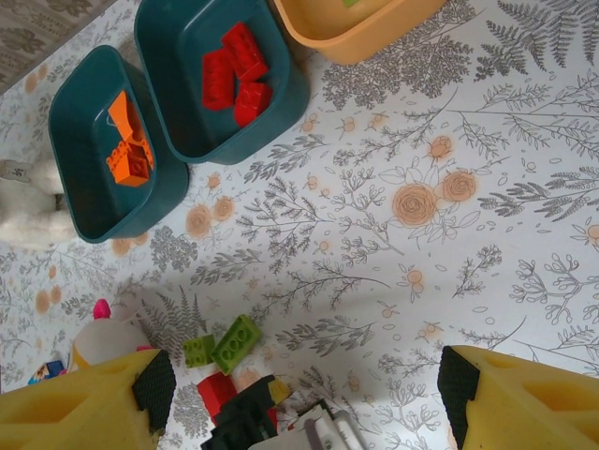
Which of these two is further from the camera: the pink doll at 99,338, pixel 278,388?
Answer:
The pink doll at 99,338
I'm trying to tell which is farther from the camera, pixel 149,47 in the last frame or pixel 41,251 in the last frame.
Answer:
Pixel 41,251 in the last frame
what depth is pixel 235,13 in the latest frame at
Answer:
17.7 inches
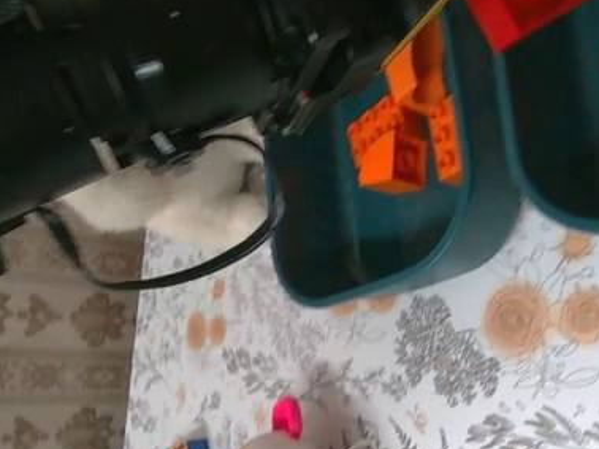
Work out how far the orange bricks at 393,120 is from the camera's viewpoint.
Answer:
15.8 inches
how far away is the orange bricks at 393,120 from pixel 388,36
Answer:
9.0 inches
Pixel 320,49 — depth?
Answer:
6.3 inches
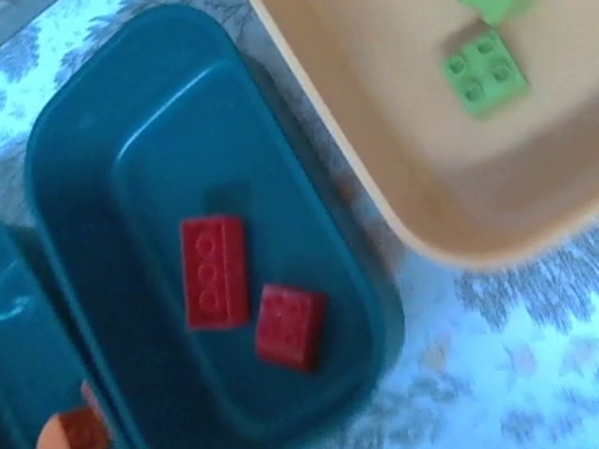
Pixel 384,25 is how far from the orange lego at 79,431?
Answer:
12.8 inches
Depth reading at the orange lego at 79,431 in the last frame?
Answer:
17.1 inches
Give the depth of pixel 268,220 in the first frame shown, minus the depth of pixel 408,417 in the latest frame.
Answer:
2.4 inches
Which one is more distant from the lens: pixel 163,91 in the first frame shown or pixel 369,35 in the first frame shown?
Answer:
Pixel 163,91 in the first frame shown
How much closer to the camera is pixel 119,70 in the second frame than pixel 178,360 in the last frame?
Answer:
9.3 inches
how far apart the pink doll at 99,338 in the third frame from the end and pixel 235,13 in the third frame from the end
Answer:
16.6 inches
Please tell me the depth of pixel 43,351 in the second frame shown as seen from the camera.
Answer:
28.8 inches
